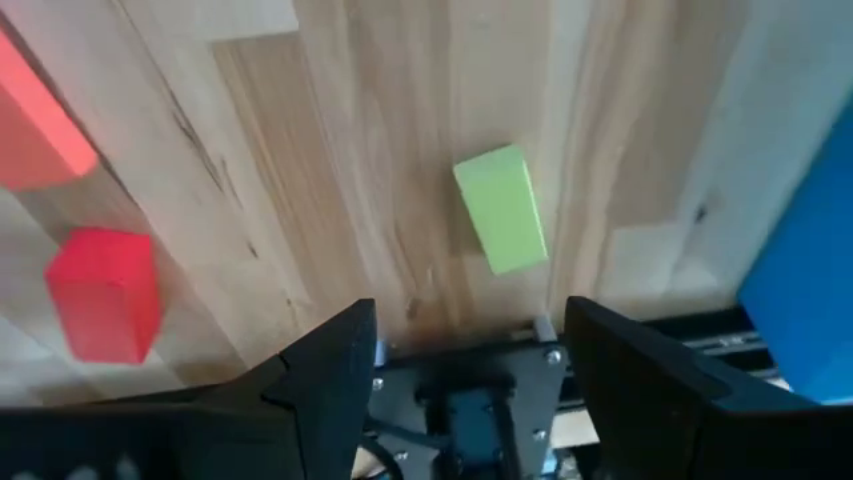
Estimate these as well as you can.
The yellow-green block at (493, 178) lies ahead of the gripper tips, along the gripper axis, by 93 mm.
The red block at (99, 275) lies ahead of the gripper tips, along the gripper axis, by 64 mm.
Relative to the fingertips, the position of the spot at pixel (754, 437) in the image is lower.
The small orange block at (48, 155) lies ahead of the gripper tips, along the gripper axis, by 58 mm.
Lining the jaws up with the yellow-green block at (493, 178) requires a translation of 15 mm to the right and 14 mm up.
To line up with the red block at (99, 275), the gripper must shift left.
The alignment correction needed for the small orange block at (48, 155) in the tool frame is 149 mm to the left and 31 mm up.
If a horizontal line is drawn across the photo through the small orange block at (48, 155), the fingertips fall below it.
